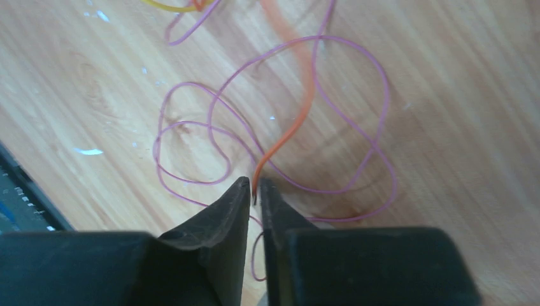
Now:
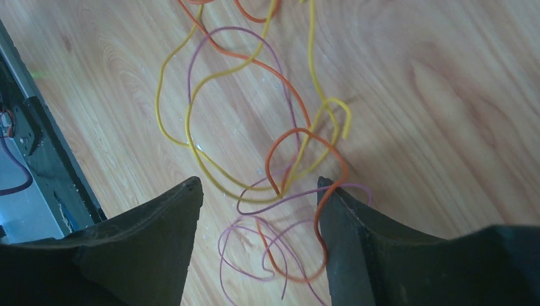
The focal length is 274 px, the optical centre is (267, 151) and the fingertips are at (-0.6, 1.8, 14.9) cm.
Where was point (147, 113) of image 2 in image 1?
out of view
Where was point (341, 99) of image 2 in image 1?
out of view
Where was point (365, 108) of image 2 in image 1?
out of view
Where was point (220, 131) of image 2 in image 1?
out of view
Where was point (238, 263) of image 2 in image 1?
[177, 166]
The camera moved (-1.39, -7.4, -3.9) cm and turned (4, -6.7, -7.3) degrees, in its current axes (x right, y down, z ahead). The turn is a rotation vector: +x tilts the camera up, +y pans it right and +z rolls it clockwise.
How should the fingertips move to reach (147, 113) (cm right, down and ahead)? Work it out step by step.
Match in image 1: out of view, so can't triangulate
Estimated depth: about 23.0 cm
Right of the camera = (x - centre x) * depth / focal length = (147 - 267) * 23.0 / 274 = -10.1 cm
Down from the camera = (y - centre y) * depth / focal length = (113 - 151) * 23.0 / 274 = -3.2 cm
From the fingertips = (right, down, depth) - fingertips = (-10.1, -3.2, 23.0) - (-0.6, 1.8, 14.9) = (-9.5, -5.0, 8.1) cm
Between the fingers? no
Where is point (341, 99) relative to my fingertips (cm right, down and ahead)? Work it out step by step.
Match in image 1: out of view, so can't triangulate
Estimated depth: about 13.7 cm
Right of the camera = (x - centre x) * depth / focal length = (341 - 267) * 13.7 / 274 = 3.7 cm
Down from the camera = (y - centre y) * depth / focal length = (99 - 151) * 13.7 / 274 = -2.6 cm
From the fingertips = (right, down, depth) - fingertips = (3.7, -2.6, 13.7) - (-0.6, 1.8, 14.9) = (4.3, -4.4, -1.2) cm
Between the fingers? no
